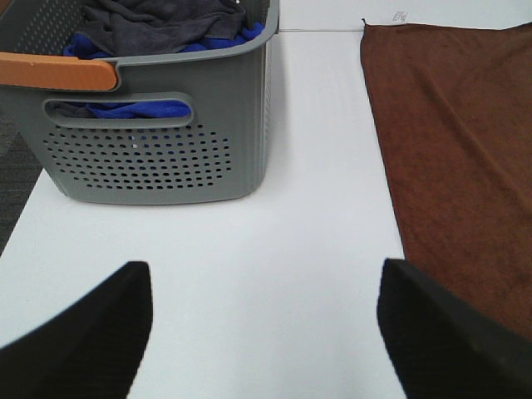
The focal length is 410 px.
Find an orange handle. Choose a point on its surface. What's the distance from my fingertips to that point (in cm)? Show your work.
Where the fingertips would meet: pixel (264, 289), depth: about 12.1 cm
Orange handle: pixel (54, 71), depth: about 29.8 cm
Forward = object depth - fingertip depth = 29.8 - 12.1 = 17.7 cm
Right of the fingertips: about -15.1 cm
Down from the fingertips: about -11.1 cm
Straight-line distance = sqrt(forward^2 + right^2 + down^2) = sqrt(17.7^2 + (-15.1)^2 + (-11.1)^2) = 25.8 cm
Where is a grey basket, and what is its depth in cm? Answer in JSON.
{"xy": [166, 142], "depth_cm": 36.7}
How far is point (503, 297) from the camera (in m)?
0.371
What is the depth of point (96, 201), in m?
0.444
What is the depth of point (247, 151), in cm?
39.6
